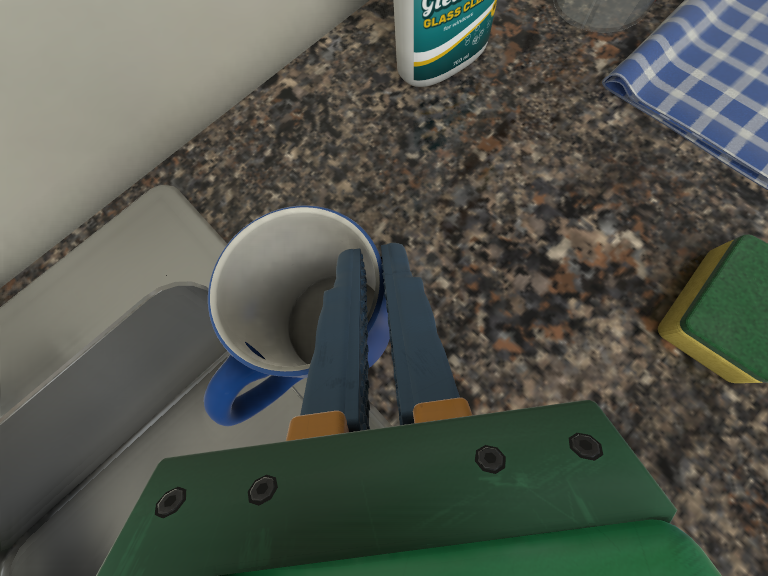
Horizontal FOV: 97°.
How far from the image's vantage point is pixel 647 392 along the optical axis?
0.259m

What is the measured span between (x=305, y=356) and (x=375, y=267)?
0.109 m

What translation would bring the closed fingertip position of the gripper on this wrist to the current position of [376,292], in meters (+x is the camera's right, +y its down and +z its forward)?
(0.002, 0.015, -0.021)

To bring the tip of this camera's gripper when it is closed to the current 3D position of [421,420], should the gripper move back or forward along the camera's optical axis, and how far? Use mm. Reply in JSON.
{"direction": "back", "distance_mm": 95}

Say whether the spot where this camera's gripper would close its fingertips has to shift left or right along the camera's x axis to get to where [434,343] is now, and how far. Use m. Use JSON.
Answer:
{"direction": "right", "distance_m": 0.020}

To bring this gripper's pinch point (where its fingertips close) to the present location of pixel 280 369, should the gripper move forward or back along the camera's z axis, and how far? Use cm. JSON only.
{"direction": "back", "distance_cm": 2.8}

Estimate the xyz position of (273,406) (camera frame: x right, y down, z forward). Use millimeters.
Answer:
(-144, 155, 444)

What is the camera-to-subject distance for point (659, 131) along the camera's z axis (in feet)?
1.058

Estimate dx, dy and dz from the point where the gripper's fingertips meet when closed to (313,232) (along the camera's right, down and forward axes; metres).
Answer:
(-0.032, -0.017, 0.013)

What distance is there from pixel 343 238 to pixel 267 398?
102 mm

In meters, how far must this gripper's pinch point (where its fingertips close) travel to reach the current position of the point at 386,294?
0.044

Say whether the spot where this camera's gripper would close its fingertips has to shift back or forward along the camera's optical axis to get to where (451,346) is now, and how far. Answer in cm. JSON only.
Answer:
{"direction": "forward", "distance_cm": 11.3}

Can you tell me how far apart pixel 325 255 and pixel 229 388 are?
9.4 cm

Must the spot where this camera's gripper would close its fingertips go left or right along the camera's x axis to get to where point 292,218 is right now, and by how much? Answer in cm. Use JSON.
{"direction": "left", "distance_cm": 3.9}

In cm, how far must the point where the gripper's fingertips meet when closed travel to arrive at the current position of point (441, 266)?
14.5

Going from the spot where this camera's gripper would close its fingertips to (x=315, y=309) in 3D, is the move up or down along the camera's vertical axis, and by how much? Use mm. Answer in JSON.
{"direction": "down", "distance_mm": 28}

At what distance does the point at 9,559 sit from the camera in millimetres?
416

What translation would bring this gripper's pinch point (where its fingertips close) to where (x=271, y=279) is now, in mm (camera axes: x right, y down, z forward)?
(-61, 8, 33)

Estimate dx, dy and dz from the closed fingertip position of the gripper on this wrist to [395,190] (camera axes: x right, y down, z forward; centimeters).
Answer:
(1.6, -8.1, 16.0)

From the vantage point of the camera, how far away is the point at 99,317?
0.312m
